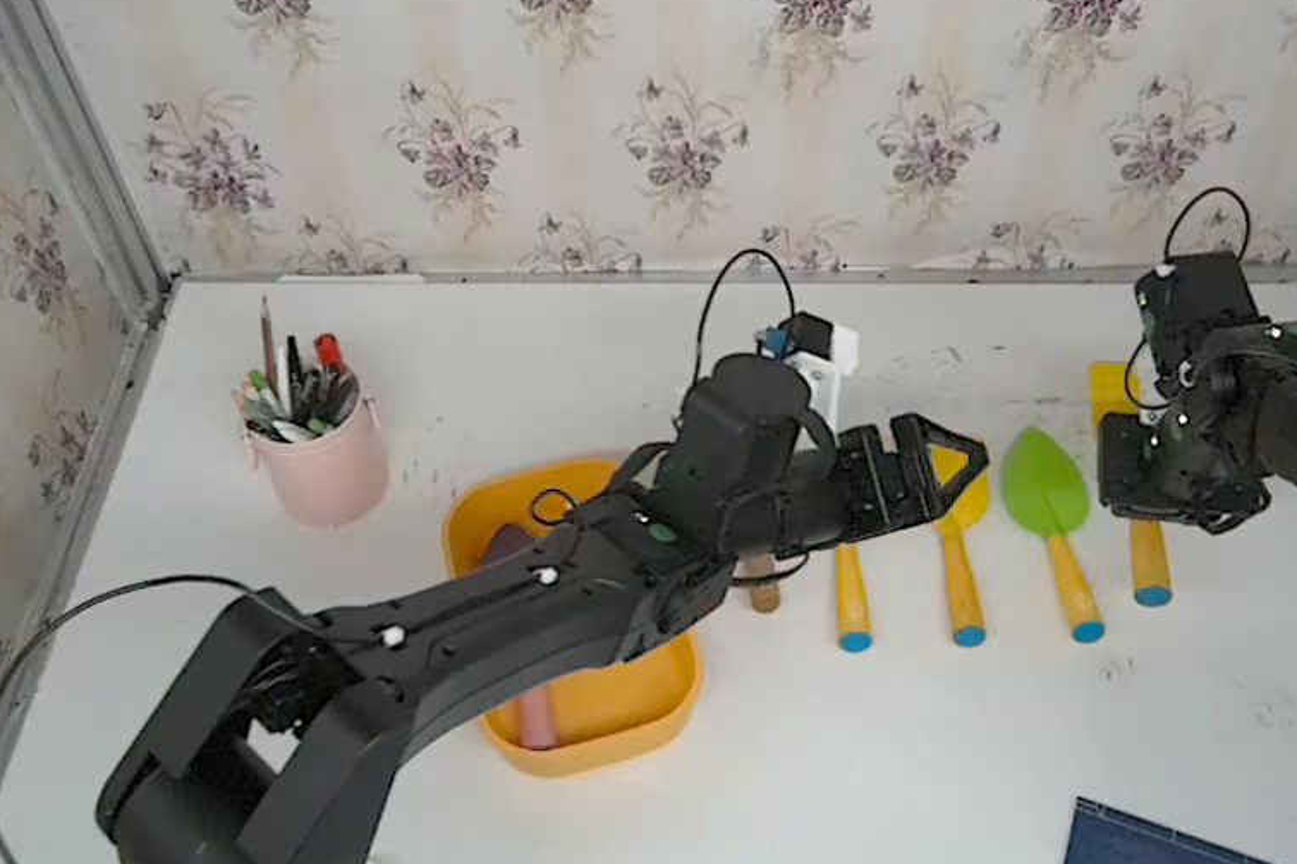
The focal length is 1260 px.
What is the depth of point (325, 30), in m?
1.07
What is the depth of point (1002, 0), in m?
1.06
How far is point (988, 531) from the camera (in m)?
1.05
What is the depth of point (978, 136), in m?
1.17
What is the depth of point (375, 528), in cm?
106.1
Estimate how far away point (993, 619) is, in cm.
99.3
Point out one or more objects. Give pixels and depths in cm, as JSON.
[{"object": "pink pen cup", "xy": [308, 426], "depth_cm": 95.6}]
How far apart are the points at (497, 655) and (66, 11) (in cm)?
78.1
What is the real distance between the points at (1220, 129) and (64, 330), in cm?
107.1
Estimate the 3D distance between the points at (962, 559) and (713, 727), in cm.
24.6
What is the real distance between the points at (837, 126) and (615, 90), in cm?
20.6
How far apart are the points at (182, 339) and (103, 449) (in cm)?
12.6
